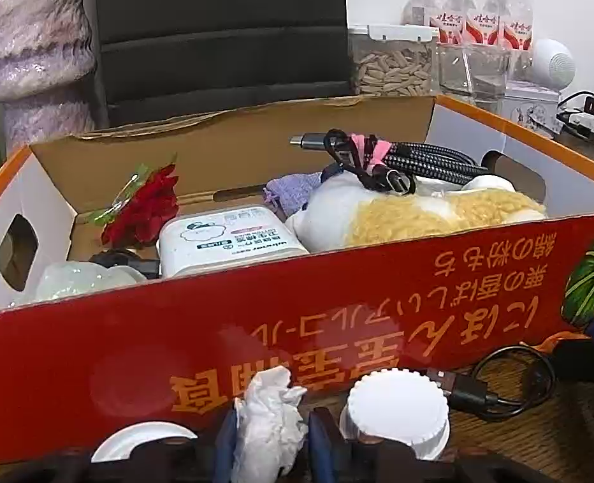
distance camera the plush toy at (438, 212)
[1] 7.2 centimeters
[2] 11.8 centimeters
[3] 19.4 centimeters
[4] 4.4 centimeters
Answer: 3
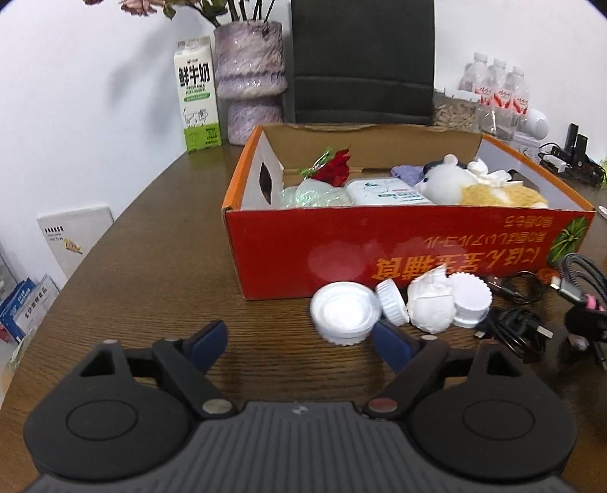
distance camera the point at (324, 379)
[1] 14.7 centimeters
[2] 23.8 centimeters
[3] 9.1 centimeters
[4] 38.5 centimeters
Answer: 1
